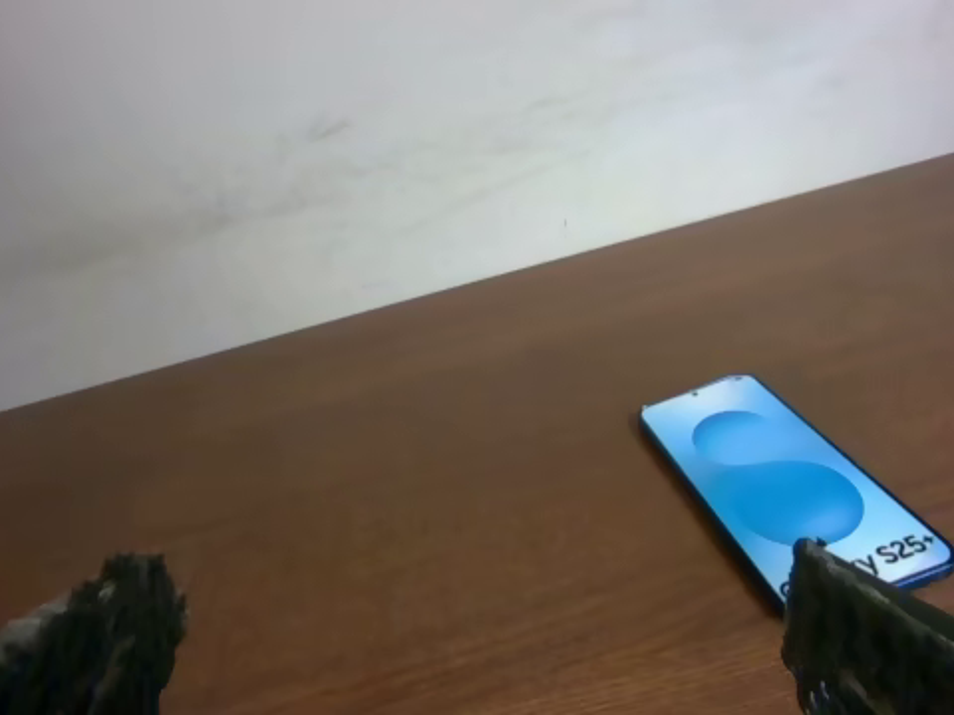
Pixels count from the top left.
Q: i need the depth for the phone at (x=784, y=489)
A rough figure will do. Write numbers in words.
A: thirty-one centimetres
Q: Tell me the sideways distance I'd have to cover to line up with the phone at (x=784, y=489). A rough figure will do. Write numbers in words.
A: right by fourteen centimetres
